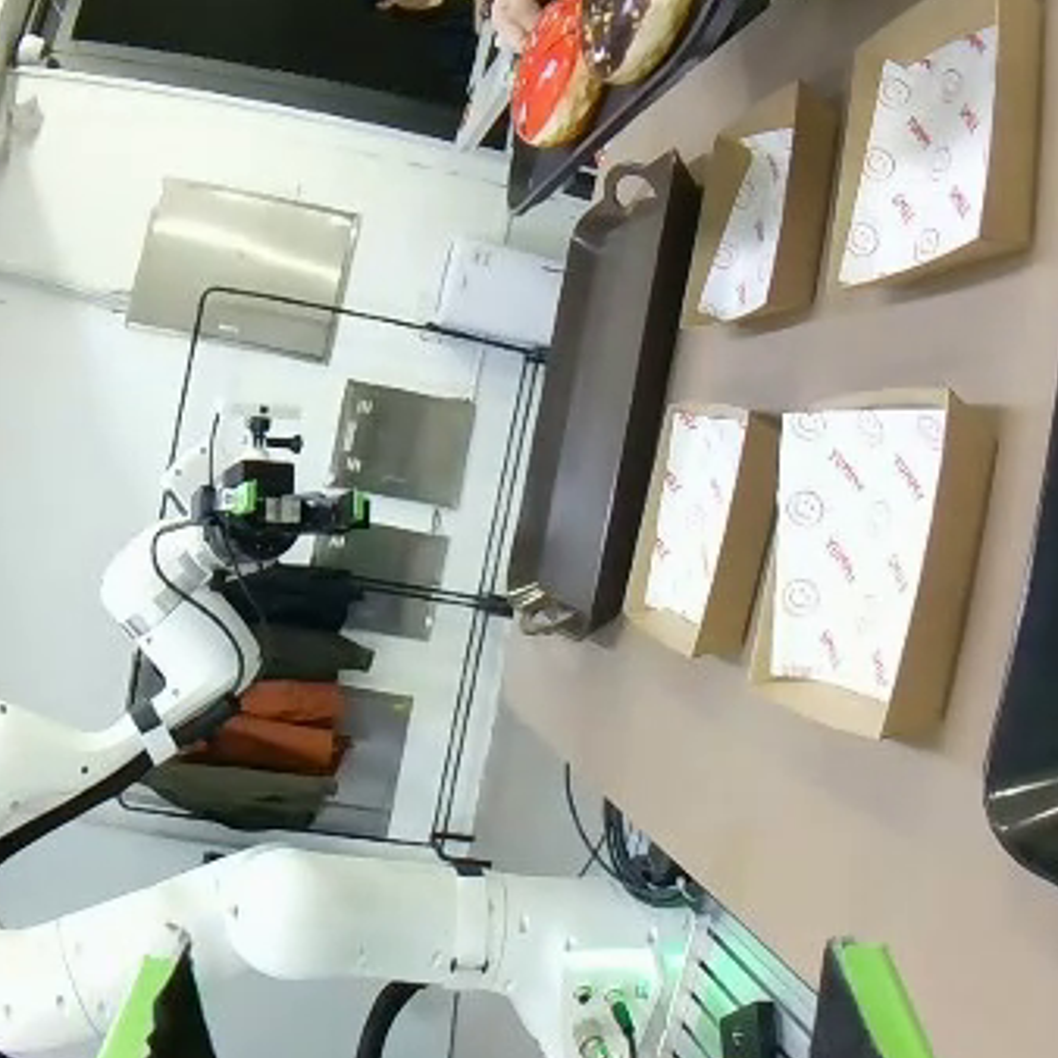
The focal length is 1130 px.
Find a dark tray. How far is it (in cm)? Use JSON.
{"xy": [640, 330], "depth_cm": 80.2}
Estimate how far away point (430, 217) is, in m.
4.388
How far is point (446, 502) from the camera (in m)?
4.456
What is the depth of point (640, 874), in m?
1.010
